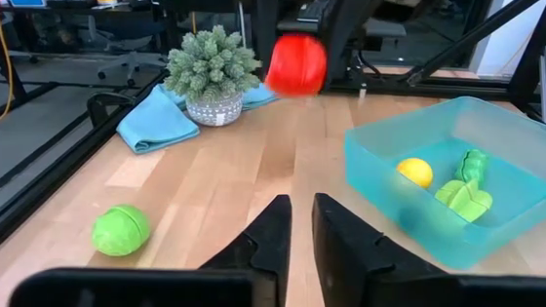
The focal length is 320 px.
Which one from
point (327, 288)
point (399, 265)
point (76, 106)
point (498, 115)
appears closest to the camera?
point (399, 265)

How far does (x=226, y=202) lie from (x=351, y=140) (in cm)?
16.4

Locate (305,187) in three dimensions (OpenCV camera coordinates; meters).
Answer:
(0.041, 0.043, 0.401)

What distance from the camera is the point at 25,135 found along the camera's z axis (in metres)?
2.015

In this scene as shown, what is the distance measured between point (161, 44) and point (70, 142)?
150.2 centimetres

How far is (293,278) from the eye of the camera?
29.1cm

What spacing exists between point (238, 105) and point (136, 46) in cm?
299.5

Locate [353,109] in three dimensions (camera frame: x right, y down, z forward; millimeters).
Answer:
(150, -82, 591)

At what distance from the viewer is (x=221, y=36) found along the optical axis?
48.2cm

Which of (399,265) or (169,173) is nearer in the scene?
(399,265)

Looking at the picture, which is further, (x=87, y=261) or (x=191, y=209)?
(x=191, y=209)

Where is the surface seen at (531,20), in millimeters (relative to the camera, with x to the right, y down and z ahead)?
(2013, -1032, 2448)

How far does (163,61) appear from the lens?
3089 mm

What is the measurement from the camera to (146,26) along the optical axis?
8.645 ft

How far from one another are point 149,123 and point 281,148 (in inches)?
8.37

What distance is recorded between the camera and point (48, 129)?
6.868ft

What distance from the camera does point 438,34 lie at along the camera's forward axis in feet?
11.030

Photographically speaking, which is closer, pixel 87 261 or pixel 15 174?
pixel 87 261

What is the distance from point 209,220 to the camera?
34.9cm

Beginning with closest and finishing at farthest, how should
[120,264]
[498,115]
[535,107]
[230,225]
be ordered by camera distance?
[120,264], [230,225], [498,115], [535,107]

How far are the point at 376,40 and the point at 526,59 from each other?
0.356 meters

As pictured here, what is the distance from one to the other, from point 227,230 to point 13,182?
6.025 feet

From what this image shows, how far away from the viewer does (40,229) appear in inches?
13.05
